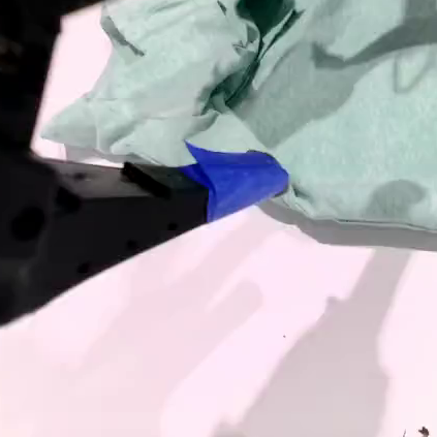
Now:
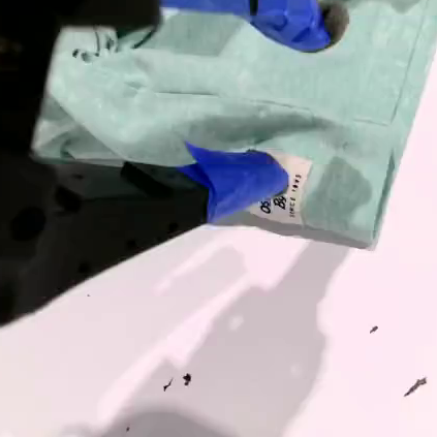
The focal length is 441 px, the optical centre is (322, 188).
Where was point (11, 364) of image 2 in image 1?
[208, 421]
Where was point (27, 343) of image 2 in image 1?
[221, 398]
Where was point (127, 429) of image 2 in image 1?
out of view
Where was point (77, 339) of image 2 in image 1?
[274, 394]
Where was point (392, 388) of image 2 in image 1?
out of view
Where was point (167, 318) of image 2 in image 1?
[372, 372]
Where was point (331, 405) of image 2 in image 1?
out of view
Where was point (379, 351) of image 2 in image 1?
out of view
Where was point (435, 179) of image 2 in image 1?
out of view
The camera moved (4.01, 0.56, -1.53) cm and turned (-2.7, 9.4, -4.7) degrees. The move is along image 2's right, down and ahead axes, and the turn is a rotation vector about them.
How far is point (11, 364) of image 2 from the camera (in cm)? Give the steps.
Same point in image 1: (208, 421)
Lens distortion: too large to triangulate
Depth ~ 15.9 cm
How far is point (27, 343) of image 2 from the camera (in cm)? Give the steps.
Same point in image 1: (221, 398)
Lens distortion: too large to triangulate
Depth ~ 16.2 cm
